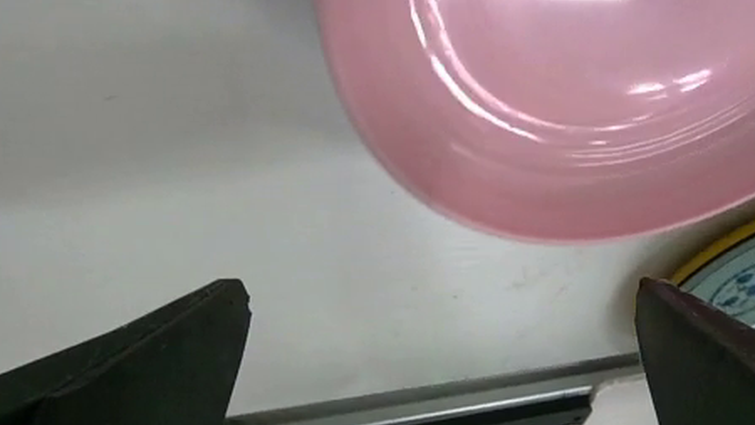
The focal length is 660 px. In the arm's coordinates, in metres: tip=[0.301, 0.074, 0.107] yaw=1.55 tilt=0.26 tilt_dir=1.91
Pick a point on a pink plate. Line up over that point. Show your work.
Pink plate: pixel (601, 19)
Where the gripper would land: (400, 165)
Error right in the picture: about 0.070 m
Error up in the picture: about 0.017 m
Picture right, in the arm's axes = (cos(yaw), sin(yaw)) = (cos(1.55), sin(1.55)) = (0.021, 1.000)
Picture up, in the arm's axes = (-sin(yaw), cos(yaw)) = (-1.000, 0.021)
Move = error right * picture right + error up * picture up = 0.070 * (0.021, 1.000) + 0.017 * (-1.000, 0.021) = (-0.016, 0.070) m
New position = tip + move = (0.301, 0.074) + (-0.016, 0.070) = (0.285, 0.144) m
Distance to move = sqrt((-0.016)^2 + 0.070^2) = 0.072 m
Lined up before the move (within 0.02 m)? 0.072 >= 0.02, so no
